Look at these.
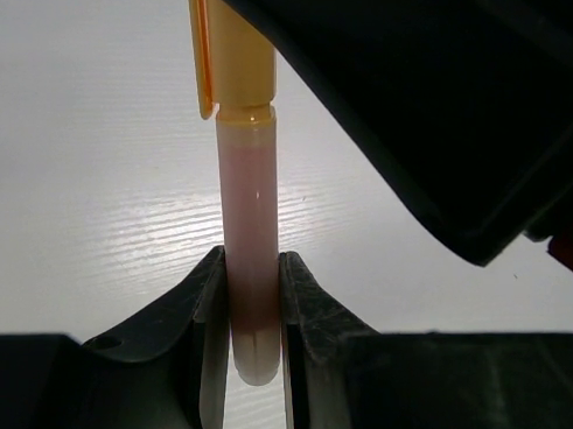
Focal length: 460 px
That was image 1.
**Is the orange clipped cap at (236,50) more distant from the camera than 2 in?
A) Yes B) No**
A

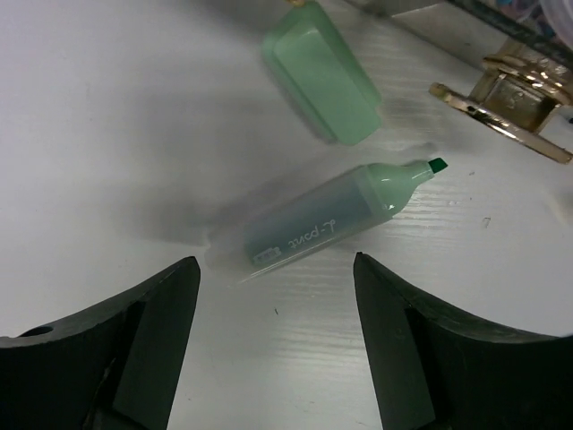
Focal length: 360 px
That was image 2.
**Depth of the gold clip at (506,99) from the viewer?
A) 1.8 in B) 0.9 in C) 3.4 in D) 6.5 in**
C

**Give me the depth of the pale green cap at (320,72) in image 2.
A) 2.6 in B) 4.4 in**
B

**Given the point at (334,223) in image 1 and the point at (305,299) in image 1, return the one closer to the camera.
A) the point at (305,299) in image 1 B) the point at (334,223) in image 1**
A

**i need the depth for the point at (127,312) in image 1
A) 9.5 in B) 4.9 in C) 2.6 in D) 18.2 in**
A

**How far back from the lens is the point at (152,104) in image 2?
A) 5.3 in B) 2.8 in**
A

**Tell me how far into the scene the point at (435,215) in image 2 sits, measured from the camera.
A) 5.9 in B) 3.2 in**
A

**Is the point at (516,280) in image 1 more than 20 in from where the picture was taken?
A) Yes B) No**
B

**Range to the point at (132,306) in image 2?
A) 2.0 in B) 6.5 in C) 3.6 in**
C

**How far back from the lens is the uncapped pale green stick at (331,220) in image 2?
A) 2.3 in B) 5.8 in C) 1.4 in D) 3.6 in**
B

